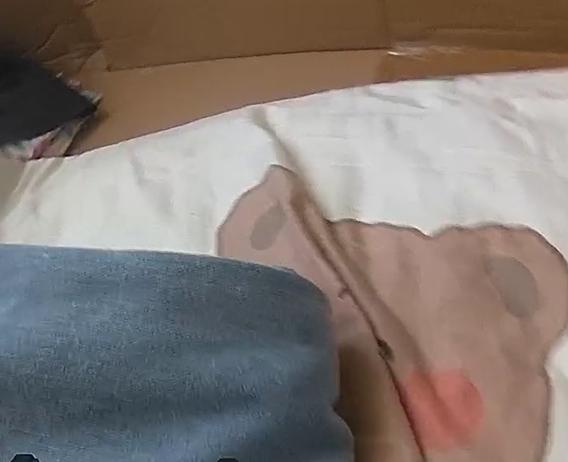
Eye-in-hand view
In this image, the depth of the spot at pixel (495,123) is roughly 352 millimetres.
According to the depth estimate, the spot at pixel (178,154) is 417 millimetres from the camera.
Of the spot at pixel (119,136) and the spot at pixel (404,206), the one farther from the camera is the spot at pixel (119,136).
